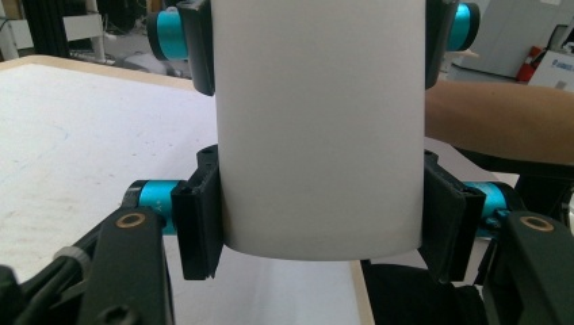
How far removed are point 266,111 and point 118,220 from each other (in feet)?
0.14

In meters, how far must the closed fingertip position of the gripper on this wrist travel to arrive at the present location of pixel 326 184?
0.04

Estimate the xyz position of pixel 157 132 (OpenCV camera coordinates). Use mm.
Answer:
(-163, -38, 370)

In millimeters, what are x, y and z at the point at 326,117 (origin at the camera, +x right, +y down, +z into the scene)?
(9, -11, 69)

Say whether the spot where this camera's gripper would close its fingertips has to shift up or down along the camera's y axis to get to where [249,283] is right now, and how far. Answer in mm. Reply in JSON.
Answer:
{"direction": "down", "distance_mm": 79}

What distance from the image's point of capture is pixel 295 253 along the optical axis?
7.2 centimetres

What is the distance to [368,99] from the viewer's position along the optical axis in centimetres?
6.9

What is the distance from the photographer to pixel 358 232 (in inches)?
2.80

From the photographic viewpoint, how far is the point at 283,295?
204 mm

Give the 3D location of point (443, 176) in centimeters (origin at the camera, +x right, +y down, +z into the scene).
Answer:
(4.3, 0.4, 8.1)

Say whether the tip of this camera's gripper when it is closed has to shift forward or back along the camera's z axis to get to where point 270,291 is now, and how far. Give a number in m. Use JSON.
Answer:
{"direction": "forward", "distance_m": 0.092}

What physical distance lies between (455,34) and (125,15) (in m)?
3.97

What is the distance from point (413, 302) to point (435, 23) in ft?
1.04

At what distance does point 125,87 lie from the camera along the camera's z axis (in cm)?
47.7

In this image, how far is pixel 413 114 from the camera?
7.5cm

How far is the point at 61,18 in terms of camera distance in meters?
1.10

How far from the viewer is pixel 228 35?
2.89 inches

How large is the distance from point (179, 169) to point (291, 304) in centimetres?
18.3

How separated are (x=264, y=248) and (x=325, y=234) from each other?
0.02 metres

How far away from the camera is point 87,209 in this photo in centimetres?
24.0

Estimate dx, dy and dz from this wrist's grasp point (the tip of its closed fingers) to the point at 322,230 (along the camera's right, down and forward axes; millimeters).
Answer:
(-1, 9, -43)

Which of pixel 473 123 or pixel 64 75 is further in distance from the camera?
pixel 64 75

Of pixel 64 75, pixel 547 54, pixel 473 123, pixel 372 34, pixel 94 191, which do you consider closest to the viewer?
pixel 372 34

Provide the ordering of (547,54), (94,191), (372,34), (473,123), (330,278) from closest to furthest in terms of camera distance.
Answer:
1. (372,34)
2. (330,278)
3. (94,191)
4. (473,123)
5. (547,54)

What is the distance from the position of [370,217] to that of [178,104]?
0.44 metres

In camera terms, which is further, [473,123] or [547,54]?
[547,54]

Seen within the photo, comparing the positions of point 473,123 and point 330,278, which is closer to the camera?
point 330,278
